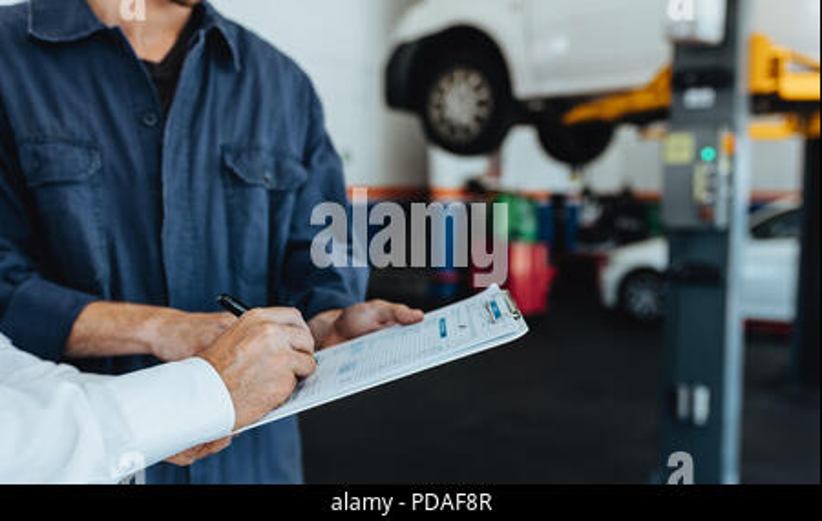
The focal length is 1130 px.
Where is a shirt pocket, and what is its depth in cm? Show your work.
Pixel: (68, 209)
Opposite edges: (53, 139), (86, 291)
Apparent span = √((86 − 53)² + (291 − 139)²) = 156 px
Actual span ≈ 16.6 cm
Depth = focal length × actual span ÷ apparent span = 1130 × 16.6 ÷ 156 = 120.2 cm
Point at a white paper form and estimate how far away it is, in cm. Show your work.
Pixel: (408, 350)
Opposite edges: (251, 426), (514, 309)
Apparent span = √((514 − 251)² + (426 − 309)²) = 288 px
Actual span ≈ 26.3 cm
Depth = focal length × actual span ÷ apparent span = 1130 × 26.3 ÷ 288 = 103.2 cm
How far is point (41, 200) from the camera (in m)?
1.206
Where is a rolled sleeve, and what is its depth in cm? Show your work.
Pixel: (302, 233)
Opposite edges: (311, 88), (320, 311)
Apparent span = √((320 − 311)² + (311 − 88)²) = 223 px
Actual span ≈ 26.2 cm
Depth = focal length × actual span ÷ apparent span = 1130 × 26.2 ÷ 223 = 132.8 cm
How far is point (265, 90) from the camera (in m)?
1.317
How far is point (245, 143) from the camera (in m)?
1.286
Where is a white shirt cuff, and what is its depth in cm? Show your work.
Pixel: (170, 410)
Opposite edges: (110, 445), (225, 388)
Apparent span = √((225 − 110)² + (445 − 388)²) = 128 px
Actual span ≈ 11.0 cm
Depth = focal length × actual span ÷ apparent span = 1130 × 11.0 ÷ 128 = 97.1 cm
